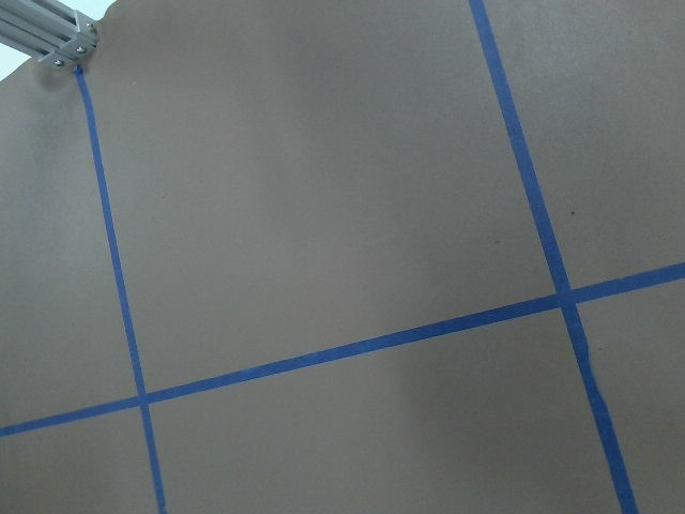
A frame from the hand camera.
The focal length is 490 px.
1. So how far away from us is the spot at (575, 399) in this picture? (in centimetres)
approx. 34.3 cm
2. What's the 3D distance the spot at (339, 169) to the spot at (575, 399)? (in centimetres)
approx. 25.0 cm
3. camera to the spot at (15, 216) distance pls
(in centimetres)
approx. 56.5 cm
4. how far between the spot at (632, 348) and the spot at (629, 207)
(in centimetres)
approx. 9.6 cm
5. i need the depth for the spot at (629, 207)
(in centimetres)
approx. 33.6 cm
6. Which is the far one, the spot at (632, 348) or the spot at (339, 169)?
the spot at (339, 169)
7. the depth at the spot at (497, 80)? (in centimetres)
approx. 37.2 cm
